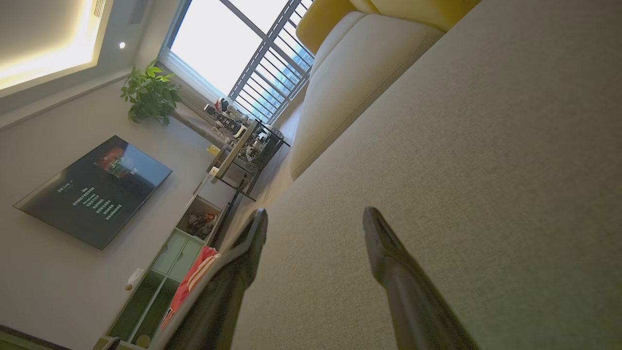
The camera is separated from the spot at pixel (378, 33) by 77.7 cm.
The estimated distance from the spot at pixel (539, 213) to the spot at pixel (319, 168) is 31.7 cm.
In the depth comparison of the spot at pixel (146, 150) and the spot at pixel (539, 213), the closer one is the spot at pixel (539, 213).
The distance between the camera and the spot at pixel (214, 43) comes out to 354.6 cm.
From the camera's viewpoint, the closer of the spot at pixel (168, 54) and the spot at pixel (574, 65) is the spot at pixel (574, 65).
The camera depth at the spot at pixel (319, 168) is 42.1 cm.
